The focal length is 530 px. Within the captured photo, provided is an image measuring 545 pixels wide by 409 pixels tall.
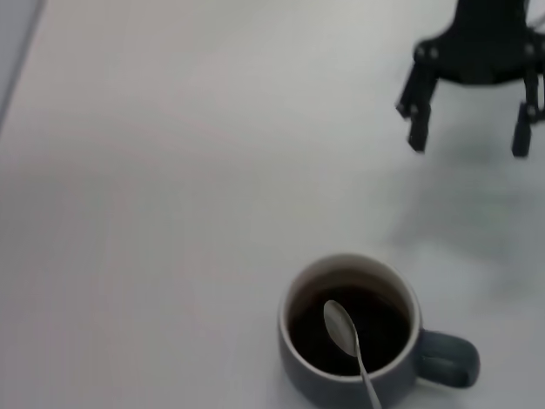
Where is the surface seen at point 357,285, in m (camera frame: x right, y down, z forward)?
(0.056, 0.053, 0.348)

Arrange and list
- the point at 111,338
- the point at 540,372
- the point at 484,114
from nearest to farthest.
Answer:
the point at 540,372, the point at 111,338, the point at 484,114

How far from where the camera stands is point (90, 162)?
0.522 meters

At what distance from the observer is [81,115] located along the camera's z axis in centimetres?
55.9

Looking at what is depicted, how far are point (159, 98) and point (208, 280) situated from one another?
0.222 m

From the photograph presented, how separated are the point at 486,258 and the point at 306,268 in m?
0.161

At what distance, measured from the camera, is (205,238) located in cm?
45.4

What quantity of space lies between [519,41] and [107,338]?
363mm

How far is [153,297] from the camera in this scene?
1.415 ft

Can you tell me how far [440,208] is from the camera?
43.7 cm

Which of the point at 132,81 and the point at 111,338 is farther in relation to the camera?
the point at 132,81

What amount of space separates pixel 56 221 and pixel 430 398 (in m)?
0.350

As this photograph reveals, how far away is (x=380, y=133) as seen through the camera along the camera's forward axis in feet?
1.600

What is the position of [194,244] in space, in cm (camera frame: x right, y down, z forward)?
(-6.7, 3.4, 45.3)

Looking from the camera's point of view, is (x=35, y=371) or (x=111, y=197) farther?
(x=111, y=197)

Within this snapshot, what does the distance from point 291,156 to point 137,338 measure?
207mm

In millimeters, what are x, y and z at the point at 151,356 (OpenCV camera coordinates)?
(-92, 116, 405)

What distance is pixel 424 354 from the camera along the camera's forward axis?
12.20 inches

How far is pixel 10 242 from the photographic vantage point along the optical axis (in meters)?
0.483

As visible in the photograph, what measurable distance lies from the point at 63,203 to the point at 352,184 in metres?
0.268

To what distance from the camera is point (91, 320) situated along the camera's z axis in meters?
0.428

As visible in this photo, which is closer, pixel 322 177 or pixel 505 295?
pixel 505 295

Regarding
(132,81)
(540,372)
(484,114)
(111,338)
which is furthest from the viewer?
(132,81)
